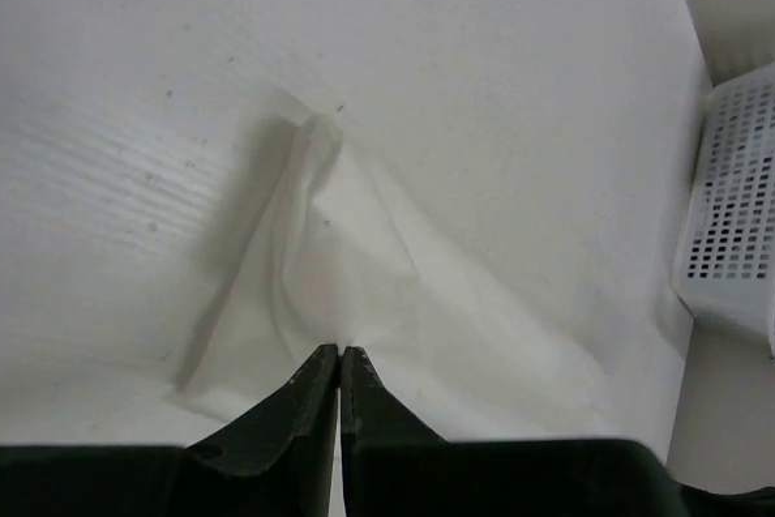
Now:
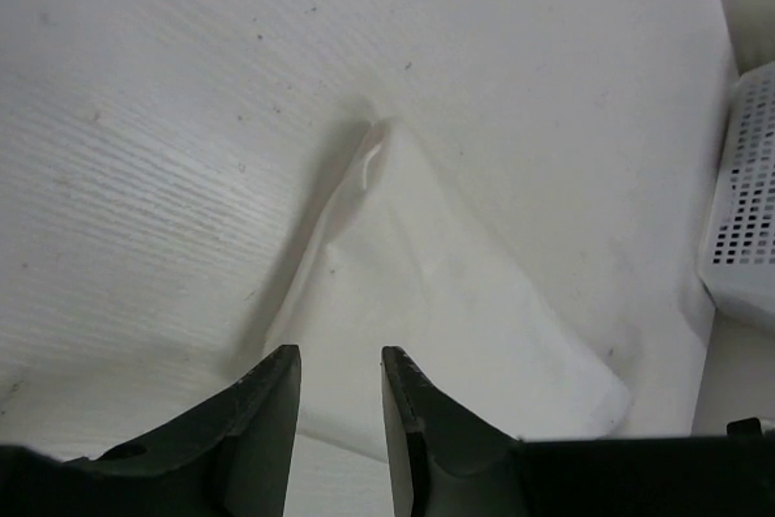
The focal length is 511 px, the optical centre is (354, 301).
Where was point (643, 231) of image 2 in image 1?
[611, 249]
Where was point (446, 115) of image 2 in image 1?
[382, 147]
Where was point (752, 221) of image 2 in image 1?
[725, 235]
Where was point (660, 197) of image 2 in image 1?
[629, 214]
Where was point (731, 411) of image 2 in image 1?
[709, 425]
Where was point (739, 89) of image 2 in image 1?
[712, 100]
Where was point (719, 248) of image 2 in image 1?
[693, 262]
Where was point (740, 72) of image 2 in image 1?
[714, 83]
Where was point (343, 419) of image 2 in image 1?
hidden
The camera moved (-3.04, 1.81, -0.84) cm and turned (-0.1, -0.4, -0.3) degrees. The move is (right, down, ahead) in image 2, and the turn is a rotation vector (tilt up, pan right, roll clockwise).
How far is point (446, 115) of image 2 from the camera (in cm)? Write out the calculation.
In image 1: (382, 147)
Lens distortion: small
With the camera's turn undone = (382, 147) rotated by (0.1, 0.4, 0.3) degrees = (386, 146)
Shift in x = 386 - 446 = -60 px
Pixels from centre = 386 - 354 = 32 px
Depth = (focal length * move right - pixels from centre * move ahead) / shift = (511 * (-3.04) - 32 * (-0.84)) / (-60) = (-1553.44 - (-26.88)) / (-60) = -1526.56 / (-60) = 25.4 cm
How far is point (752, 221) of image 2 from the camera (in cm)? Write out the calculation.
In image 1: (725, 235)
Lens distortion: small
With the camera's turn undone = (725, 235) rotated by (0.1, 0.4, 0.3) degrees = (731, 236)
Shift in x = 731 - 752 = -21 px
Pixels from centre = 731 - 354 = 377 px
Depth = (focal length * move right - pixels from centre * move ahead) / shift = (511 * (-3.04) - 377 * (-0.84)) / (-21) = (-1553.44 - (-316.68)) / (-21) = -1236.76 / (-21) = 58.9 cm
